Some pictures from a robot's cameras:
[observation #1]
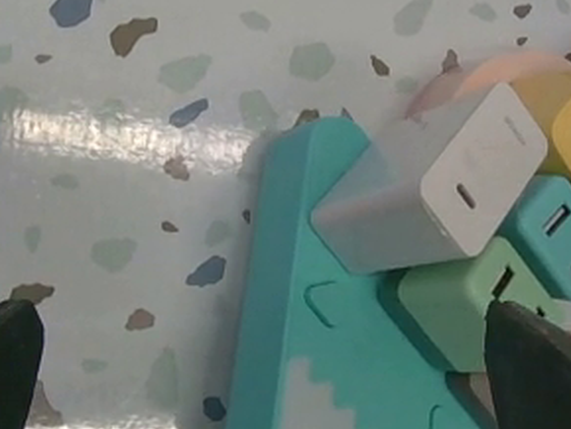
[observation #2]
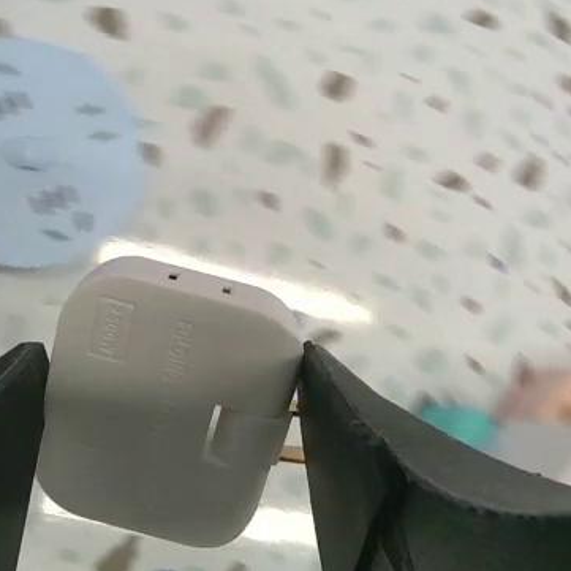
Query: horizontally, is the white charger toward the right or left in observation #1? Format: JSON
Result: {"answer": "right"}
